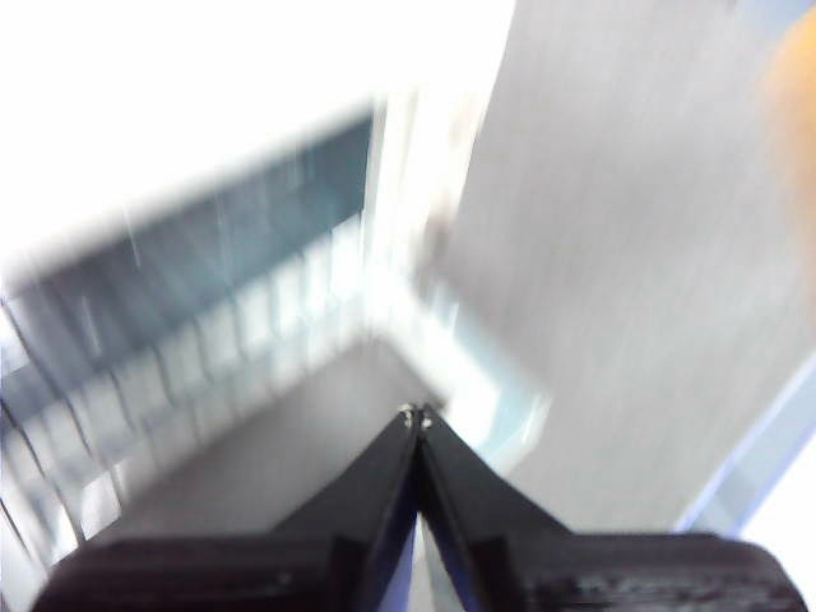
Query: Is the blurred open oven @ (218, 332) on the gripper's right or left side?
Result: left
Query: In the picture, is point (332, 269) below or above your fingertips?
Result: above
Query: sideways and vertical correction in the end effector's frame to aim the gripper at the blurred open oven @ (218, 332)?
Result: 4.7 in left, 2.5 in down
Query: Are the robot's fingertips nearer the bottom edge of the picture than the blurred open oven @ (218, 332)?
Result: yes
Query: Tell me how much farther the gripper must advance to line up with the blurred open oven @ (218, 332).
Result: 8.4 in
